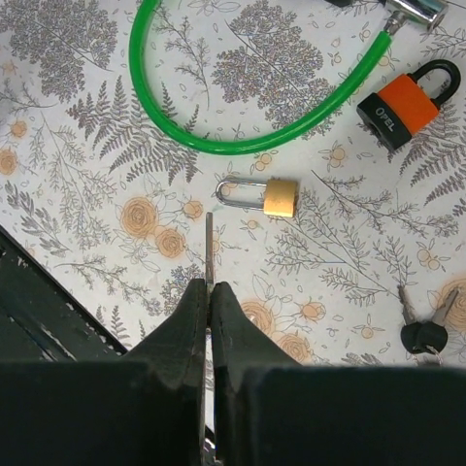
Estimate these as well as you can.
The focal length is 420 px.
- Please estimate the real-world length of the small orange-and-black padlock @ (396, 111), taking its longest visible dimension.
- 7.7 cm
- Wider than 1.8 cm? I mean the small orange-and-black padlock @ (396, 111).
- Yes
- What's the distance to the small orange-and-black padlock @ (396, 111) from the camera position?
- 31.1 cm
